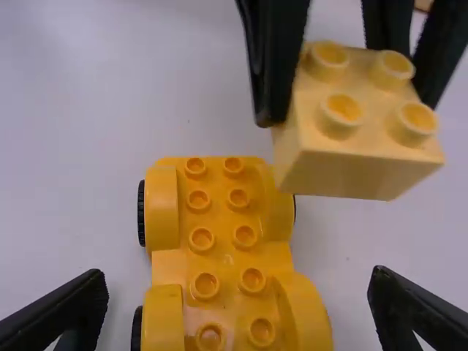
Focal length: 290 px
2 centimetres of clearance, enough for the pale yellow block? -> no
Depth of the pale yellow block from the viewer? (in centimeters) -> 6.3
